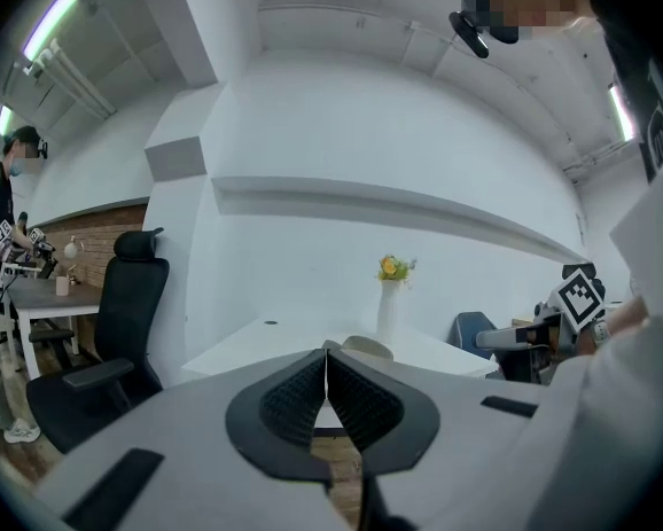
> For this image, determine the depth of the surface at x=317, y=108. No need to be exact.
86 cm.
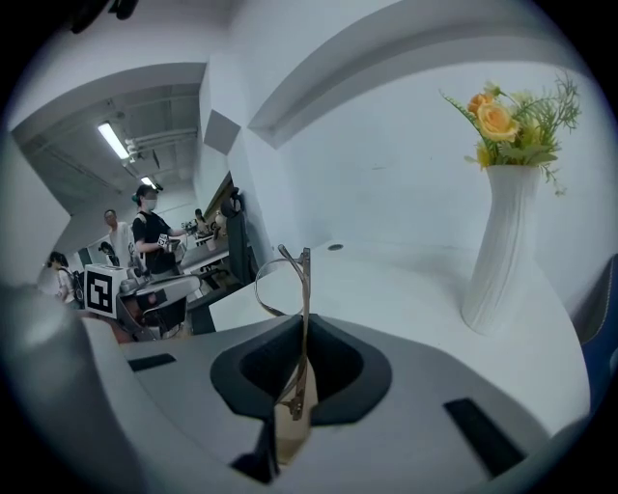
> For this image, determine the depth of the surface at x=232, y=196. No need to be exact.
86 cm.
